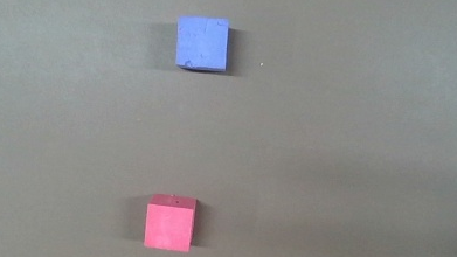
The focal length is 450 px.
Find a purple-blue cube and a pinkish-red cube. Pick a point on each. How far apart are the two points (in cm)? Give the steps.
Purple-blue cube: at (203, 43), depth ≈ 55.1 cm
Pinkish-red cube: at (168, 224), depth ≈ 59.3 cm
Offset in the image plane ≈ 22.9 cm
Depth offset = 59.3 - 55.1 = 4.2 cm
Straight-line distance = √(offset in the image plane² + depth offset²) = √(22.9² + 4.2²) = 23.3 cm
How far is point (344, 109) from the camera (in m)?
0.624
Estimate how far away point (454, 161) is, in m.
0.637
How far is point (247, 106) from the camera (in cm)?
62.4
